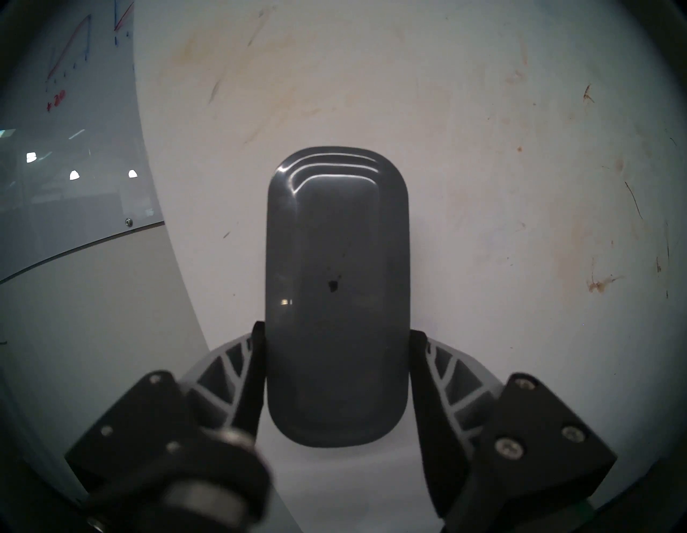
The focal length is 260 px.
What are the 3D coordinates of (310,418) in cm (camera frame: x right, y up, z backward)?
(-1.4, -6.8, -11.0)

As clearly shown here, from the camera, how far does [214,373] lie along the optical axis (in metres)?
0.08

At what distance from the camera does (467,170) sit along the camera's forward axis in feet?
0.44

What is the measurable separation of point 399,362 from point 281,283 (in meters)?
0.06

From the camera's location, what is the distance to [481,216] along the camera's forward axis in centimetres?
14.1

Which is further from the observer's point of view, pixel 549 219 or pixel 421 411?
pixel 549 219

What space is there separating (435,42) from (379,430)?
0.19 meters

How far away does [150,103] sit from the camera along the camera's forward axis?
11.7 centimetres

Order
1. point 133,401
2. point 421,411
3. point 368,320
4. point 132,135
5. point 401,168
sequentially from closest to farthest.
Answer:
point 133,401, point 421,411, point 368,320, point 401,168, point 132,135

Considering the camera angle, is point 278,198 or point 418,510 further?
point 418,510

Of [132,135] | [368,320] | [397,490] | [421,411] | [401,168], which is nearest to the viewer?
[421,411]

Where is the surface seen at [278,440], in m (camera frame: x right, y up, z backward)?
(-0.047, -0.129, -0.179)

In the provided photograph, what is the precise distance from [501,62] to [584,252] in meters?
0.13

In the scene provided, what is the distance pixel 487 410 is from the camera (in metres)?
0.07

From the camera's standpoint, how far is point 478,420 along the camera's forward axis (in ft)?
0.23

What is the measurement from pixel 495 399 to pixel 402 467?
0.576 feet

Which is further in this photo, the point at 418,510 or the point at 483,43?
the point at 418,510

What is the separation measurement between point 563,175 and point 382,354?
5.89 inches

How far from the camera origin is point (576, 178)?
136 mm

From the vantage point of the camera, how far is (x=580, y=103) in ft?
0.40

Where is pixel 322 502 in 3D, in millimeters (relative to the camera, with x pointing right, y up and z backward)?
(-17, -211, -201)

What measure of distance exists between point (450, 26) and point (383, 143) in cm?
7.4

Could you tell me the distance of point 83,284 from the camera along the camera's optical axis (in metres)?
0.43
